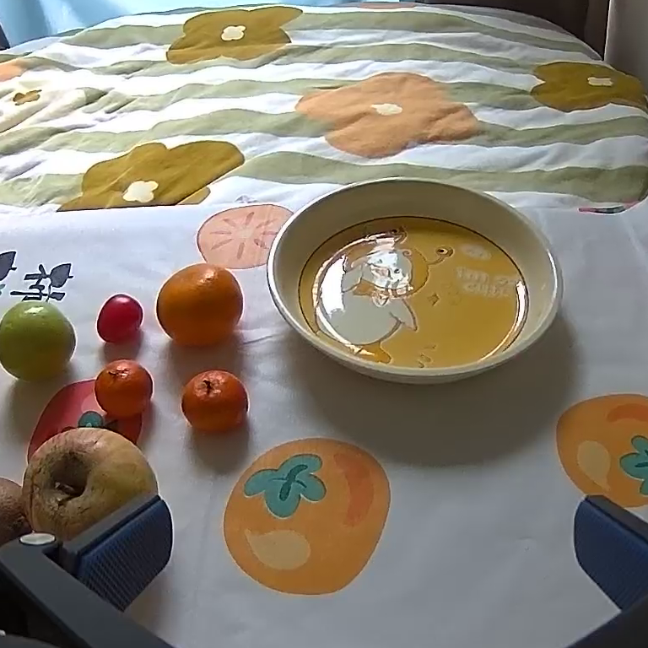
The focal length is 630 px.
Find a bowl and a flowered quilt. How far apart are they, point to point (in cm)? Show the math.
Bowl: pixel (409, 281), depth ≈ 45.0 cm
Flowered quilt: pixel (268, 102), depth ≈ 99.2 cm
Difference across the image ≈ 41.7 cm
Depth difference = 99.2 - 45.0 = 54.2 cm
Straight-line distance = √(difference across the image² + depth difference²) = √(41.7² + 54.2²) = 68.4 cm
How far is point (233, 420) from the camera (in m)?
0.365
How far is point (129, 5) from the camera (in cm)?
146.6
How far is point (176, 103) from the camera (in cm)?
100.6
